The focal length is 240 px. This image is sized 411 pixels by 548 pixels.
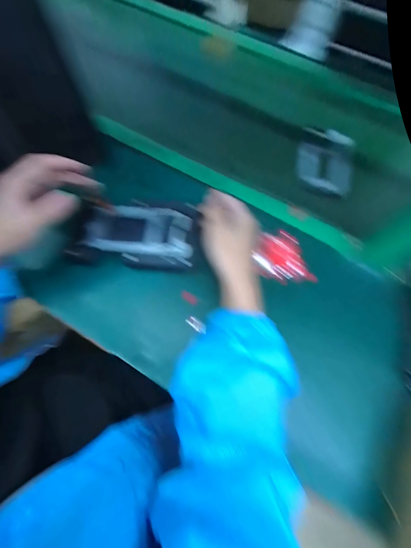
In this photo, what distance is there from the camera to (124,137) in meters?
0.472

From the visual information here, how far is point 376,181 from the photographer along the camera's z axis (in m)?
0.452

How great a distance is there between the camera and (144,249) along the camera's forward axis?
355 mm

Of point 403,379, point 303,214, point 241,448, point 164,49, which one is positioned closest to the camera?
point 241,448

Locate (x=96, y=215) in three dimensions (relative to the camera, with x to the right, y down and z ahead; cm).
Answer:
(-16.7, -9.0, 37.2)

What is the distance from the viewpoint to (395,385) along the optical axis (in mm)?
337

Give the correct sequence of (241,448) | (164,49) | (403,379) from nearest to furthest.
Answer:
(241,448), (403,379), (164,49)

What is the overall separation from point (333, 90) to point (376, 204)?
0.992 feet

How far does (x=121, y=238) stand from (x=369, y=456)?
45.5 cm

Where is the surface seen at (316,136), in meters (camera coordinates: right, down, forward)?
(0.219, -0.270, 0.474)

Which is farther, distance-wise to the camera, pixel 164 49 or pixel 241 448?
pixel 164 49

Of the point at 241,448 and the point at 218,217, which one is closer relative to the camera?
the point at 241,448

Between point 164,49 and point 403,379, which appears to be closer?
point 403,379

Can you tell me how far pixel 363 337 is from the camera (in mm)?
378

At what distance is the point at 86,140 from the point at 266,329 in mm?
464

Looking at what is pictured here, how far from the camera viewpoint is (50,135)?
1.369 ft

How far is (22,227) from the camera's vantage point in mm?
285

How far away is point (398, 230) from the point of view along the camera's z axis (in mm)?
378

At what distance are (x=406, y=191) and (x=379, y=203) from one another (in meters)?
0.060

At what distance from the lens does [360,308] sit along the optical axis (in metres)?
0.382

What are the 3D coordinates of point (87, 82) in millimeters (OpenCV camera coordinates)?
(-318, -516, 651)

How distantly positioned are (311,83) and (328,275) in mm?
446

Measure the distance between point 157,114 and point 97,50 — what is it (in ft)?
0.653
